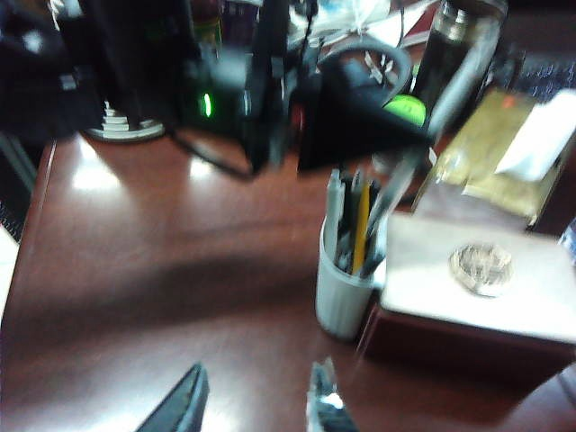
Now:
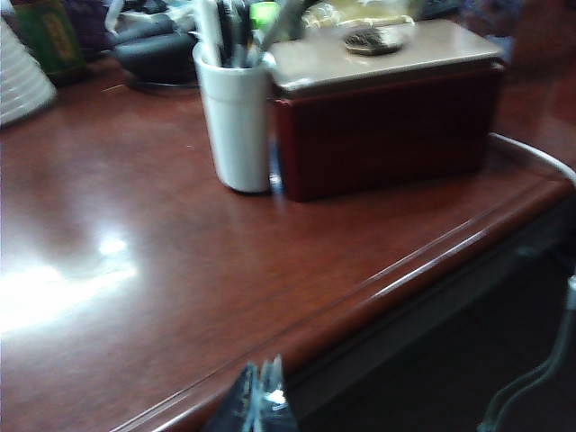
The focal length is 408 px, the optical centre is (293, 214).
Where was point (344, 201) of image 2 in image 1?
[401, 374]
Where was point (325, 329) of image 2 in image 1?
out of view
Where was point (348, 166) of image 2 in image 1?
[415, 355]
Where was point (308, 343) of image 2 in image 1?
out of view
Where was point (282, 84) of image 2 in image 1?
[382, 302]
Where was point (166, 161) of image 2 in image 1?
[270, 251]
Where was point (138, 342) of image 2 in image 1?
out of view
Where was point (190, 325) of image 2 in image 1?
out of view
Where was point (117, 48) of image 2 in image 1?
hidden
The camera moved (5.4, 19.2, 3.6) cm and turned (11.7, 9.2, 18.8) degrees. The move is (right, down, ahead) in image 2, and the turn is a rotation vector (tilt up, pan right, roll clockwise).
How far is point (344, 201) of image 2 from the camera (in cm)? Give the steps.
Same point in image 1: (401, 374)
Lens distortion: small
Corrected for the turn = (401, 374) rotated by (-11.7, -9.2, -18.8) degrees = (403, 432)
Parallax in y = 432 − 201 = 231 px
Pixels from centre = 432 − 214 = 218 px
Depth = (focal length × move down − pixels from centre × move ahead) ÷ parallax = (408 × 19.2 − 218 × 3.6) ÷ 231 = (7833.6 − 784.8) ÷ 231 = 7048.8 ÷ 231 = 30.5 cm
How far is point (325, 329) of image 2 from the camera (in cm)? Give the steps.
Same point in image 1: out of view, so can't triangulate
Depth ≈ 22.3 cm
